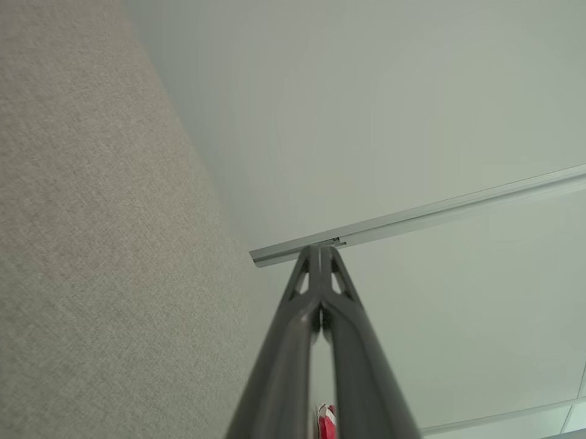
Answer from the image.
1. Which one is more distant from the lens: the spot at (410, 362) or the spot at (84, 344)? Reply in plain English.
Of the spot at (410, 362) and the spot at (84, 344), the one with the larger depth is the spot at (410, 362).
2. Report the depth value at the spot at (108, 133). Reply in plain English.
From where the picture was taken, the spot at (108, 133) is about 25.3 centimeters away.
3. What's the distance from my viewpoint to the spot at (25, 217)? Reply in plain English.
Along the camera's viewing axis, the spot at (25, 217) is 17.0 centimeters out.
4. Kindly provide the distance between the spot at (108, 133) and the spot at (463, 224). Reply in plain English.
From the spot at (108, 133) to the spot at (463, 224) it is 80.2 centimeters.
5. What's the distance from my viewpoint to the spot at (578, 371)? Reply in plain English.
Measured from the camera, the spot at (578, 371) is 101.3 centimeters away.
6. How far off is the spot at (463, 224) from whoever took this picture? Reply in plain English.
The z-distance from the camera to the spot at (463, 224) is 76.9 centimeters.
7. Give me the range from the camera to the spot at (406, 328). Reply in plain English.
The range from the camera to the spot at (406, 328) is 94.3 centimeters.
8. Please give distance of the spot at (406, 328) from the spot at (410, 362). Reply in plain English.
Going straight from the spot at (406, 328) to the spot at (410, 362) covers 17.9 centimeters.
